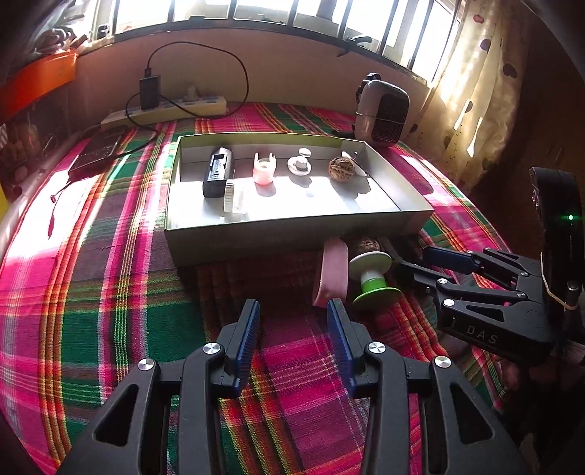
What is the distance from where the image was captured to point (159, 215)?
0.170 m

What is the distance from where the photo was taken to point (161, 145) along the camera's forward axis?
9.90 inches

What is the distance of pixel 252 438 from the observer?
84 millimetres

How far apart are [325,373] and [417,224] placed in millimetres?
174

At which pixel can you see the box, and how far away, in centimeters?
(292, 234), 15.4 centimeters

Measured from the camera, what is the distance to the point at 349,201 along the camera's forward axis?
233 millimetres

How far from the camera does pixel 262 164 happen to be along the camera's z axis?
0.221 meters

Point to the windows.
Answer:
[255,11]

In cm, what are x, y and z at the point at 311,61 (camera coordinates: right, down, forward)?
(4.6, -46.5, 41.7)

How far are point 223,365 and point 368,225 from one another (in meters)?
0.149

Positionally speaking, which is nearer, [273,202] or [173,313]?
[173,313]

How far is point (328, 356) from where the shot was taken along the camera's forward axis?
12.4cm

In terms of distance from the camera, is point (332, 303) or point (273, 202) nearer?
point (332, 303)

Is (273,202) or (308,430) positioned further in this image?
(273,202)

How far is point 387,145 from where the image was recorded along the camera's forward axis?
391 millimetres

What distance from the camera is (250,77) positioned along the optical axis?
41.4 cm

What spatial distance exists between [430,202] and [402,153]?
19.4cm

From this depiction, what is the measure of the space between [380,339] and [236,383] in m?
0.107

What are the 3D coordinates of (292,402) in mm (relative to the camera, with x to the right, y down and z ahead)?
(0, 84, 102)
